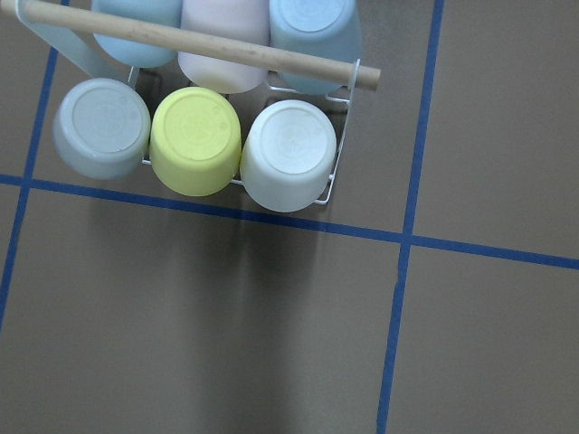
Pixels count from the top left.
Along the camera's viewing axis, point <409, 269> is 16.3 inches out.
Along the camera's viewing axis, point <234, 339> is 16.4 inches out.
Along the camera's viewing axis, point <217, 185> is 12.7 inches out.
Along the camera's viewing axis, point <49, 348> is 16.7 inches out.
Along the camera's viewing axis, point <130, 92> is 11.4 inches out.
